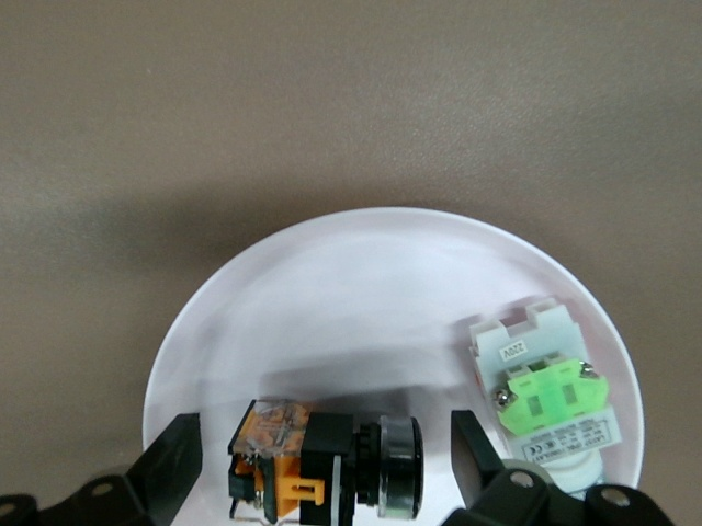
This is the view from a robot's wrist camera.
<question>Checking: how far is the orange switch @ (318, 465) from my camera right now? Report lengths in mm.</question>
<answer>141</answer>
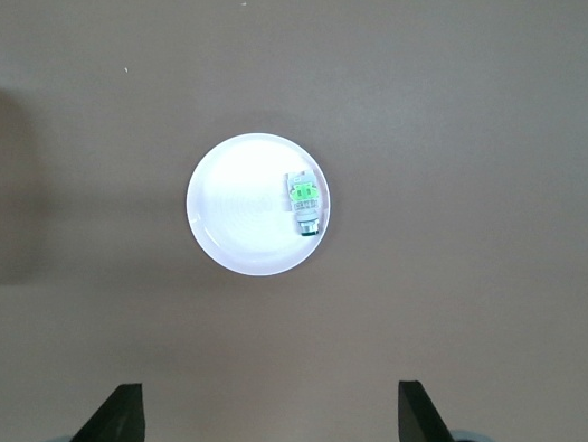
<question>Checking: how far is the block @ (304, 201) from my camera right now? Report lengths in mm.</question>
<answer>544</answer>
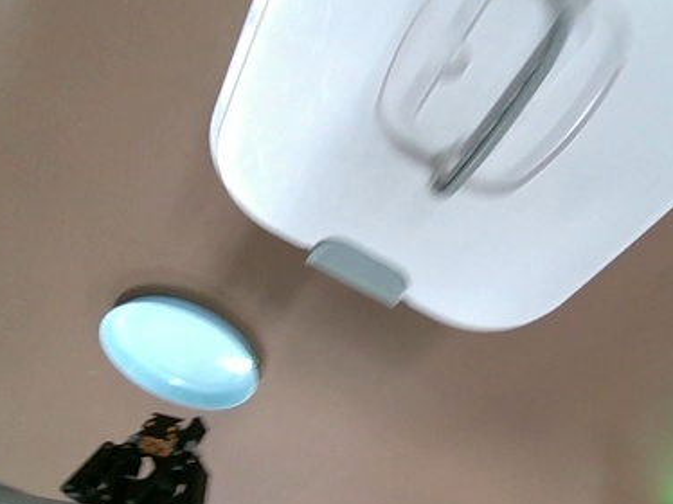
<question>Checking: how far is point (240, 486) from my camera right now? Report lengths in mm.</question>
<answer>1041</answer>
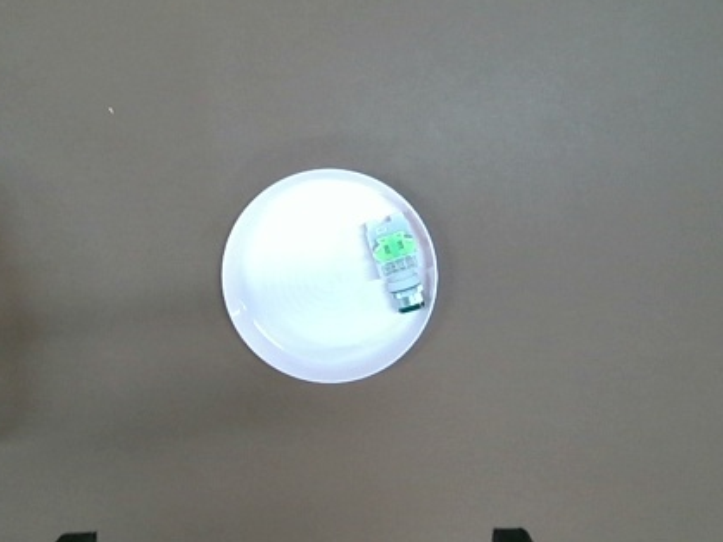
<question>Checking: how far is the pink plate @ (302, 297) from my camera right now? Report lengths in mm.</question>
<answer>587</answer>
